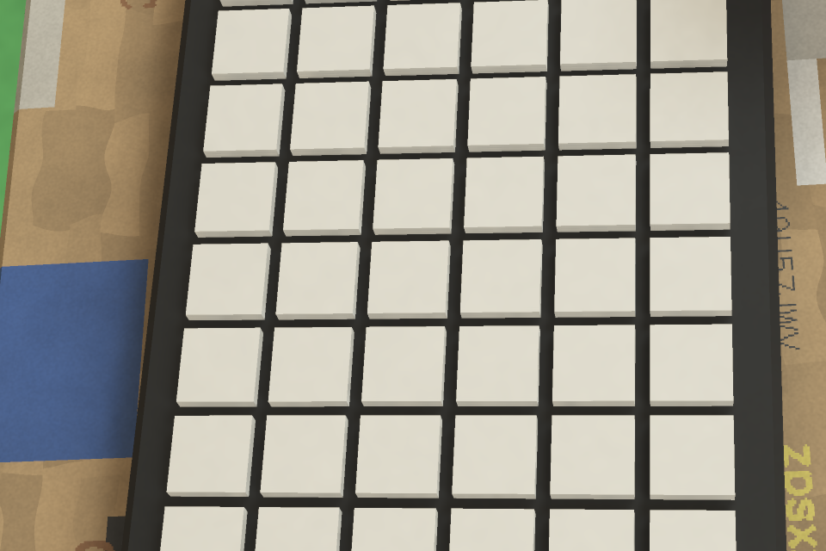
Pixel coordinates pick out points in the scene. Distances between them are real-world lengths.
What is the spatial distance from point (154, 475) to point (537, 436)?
0.08 meters

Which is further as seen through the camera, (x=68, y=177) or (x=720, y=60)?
(x=68, y=177)

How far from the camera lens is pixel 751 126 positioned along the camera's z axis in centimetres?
39.5

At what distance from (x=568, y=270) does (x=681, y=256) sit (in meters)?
0.02

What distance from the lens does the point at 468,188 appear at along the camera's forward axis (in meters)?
0.40

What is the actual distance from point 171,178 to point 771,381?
134 millimetres

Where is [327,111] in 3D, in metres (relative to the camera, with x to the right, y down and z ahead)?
(-0.018, -0.035, 0.407)

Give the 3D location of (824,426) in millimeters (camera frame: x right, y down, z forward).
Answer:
(82, 30, 381)

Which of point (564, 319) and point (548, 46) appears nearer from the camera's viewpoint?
point (564, 319)

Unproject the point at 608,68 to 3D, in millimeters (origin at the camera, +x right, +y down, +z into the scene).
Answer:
(42, -44, 404)

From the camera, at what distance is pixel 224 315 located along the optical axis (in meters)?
0.39

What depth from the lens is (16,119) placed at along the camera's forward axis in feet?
1.44

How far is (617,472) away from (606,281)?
0.131 ft

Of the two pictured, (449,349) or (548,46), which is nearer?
(449,349)

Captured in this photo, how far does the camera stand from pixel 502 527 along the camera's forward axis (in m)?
0.36

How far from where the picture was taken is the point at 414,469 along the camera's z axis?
371mm

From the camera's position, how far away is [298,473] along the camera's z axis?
14.74 inches

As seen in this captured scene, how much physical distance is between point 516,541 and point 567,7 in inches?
4.67

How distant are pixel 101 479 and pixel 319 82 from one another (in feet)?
0.32

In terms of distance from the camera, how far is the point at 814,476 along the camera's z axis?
14.83 inches

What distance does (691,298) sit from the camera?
0.38m
